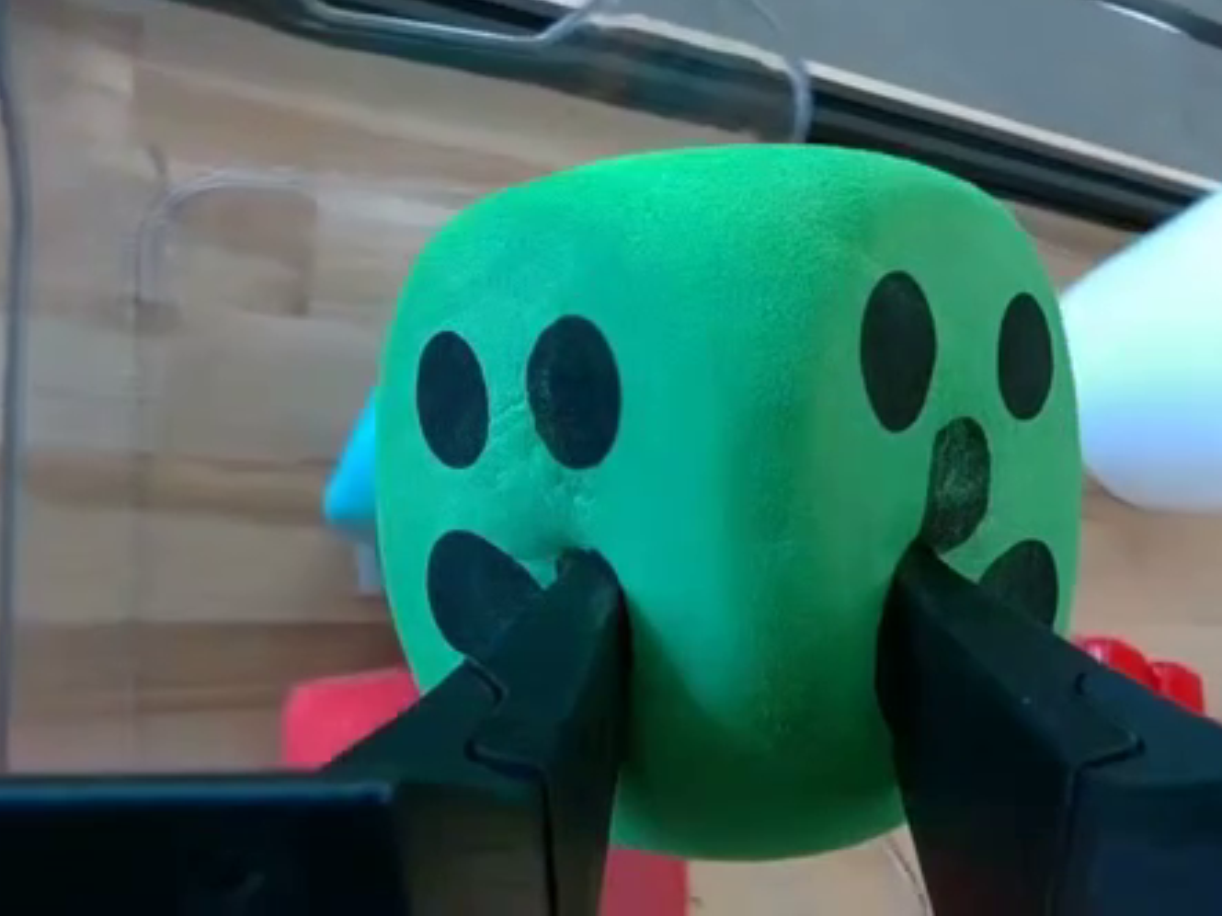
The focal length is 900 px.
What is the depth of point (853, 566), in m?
0.089
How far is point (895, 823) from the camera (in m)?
0.098
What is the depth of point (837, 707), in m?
0.089
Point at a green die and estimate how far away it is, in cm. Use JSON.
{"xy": [718, 448], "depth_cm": 8.6}
